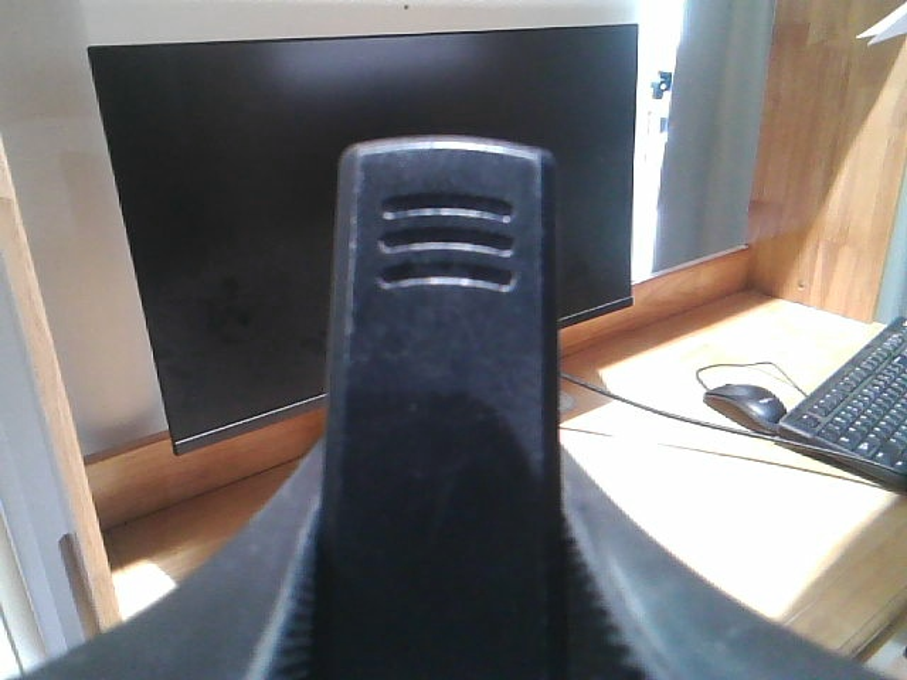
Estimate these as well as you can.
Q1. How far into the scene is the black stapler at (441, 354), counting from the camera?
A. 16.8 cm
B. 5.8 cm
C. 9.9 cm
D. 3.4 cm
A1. C. 9.9 cm

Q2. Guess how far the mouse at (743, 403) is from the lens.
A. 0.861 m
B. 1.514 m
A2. A. 0.861 m

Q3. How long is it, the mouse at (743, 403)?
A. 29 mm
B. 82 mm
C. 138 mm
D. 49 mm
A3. B. 82 mm

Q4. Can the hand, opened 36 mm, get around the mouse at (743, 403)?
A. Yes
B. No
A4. B. No

